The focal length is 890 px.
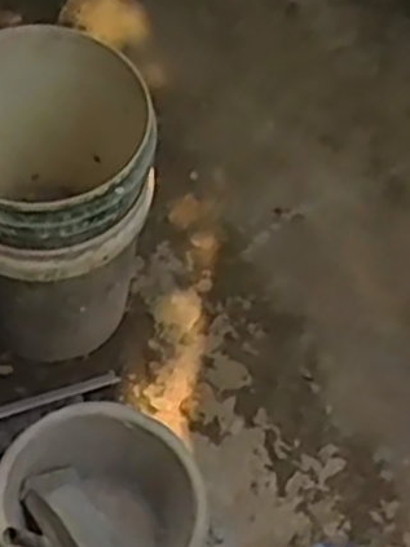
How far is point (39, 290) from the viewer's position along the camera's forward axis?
4.269ft

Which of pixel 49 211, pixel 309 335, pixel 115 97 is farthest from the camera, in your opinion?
pixel 309 335

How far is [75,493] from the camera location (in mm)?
1385

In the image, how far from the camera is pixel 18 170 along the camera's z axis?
1.533 m

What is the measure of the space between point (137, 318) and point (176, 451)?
39.3 centimetres

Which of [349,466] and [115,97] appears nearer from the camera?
[115,97]

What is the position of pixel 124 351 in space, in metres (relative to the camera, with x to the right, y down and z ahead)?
(-0.146, 0.141, 1.612)

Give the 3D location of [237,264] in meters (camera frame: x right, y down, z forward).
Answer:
(0.061, -0.016, 1.760)

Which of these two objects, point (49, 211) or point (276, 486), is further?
point (276, 486)

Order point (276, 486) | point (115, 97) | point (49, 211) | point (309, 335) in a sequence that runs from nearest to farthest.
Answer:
point (49, 211) < point (115, 97) < point (276, 486) < point (309, 335)

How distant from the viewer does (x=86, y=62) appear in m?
1.305

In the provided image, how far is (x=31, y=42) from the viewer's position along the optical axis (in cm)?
128.3

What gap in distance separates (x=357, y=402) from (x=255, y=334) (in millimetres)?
224

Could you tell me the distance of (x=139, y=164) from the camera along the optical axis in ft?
3.908

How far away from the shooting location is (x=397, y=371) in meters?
1.704

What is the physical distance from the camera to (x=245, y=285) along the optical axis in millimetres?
1749

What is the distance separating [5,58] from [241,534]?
0.831 meters

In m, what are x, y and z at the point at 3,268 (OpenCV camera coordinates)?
(-0.286, -0.008, 1.245)

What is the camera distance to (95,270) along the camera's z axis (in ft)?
4.325

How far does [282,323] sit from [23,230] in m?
0.716

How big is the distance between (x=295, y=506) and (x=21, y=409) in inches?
19.08

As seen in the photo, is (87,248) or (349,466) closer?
(87,248)

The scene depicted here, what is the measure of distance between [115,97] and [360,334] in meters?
0.703
